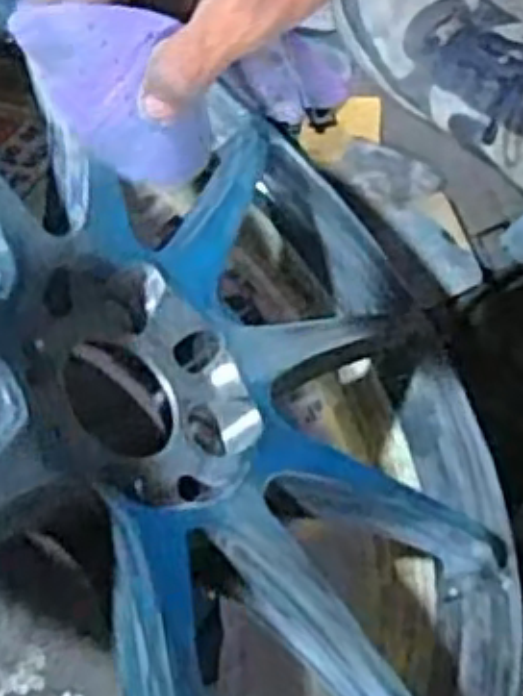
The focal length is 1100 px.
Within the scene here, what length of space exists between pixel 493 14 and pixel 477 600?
401mm

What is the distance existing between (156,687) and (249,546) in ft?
0.288

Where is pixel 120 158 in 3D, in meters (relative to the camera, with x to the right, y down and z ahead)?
(-0.053, -0.072, 0.413)

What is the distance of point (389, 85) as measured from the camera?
0.733m

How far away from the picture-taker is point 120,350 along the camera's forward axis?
20.03 inches

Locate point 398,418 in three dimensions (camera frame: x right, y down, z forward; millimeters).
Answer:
(77, 38, 615)

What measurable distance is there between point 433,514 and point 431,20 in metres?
0.351

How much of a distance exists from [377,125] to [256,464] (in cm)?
33.6

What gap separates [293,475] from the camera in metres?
0.499

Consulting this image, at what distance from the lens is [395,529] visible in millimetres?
525

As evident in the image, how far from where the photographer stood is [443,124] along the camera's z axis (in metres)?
0.718

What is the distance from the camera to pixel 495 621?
0.534 m

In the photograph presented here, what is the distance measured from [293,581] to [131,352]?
0.431 ft

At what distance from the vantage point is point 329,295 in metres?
0.640

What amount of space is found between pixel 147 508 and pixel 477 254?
15.36 inches

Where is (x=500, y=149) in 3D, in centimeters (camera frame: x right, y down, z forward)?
(15.2, -12.6, 68.1)

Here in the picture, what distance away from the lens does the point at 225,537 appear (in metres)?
0.449

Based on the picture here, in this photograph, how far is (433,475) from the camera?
598mm
